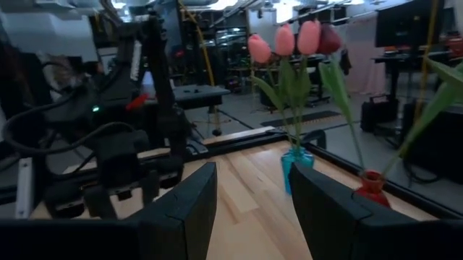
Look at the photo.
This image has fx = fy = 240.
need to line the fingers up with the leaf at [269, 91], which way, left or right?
right

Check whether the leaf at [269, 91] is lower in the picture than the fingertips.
no

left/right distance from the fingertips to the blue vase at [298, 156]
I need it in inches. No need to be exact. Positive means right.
+5

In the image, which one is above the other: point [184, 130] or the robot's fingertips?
point [184, 130]

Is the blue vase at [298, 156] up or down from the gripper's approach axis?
down

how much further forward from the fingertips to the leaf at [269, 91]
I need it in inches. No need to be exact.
13

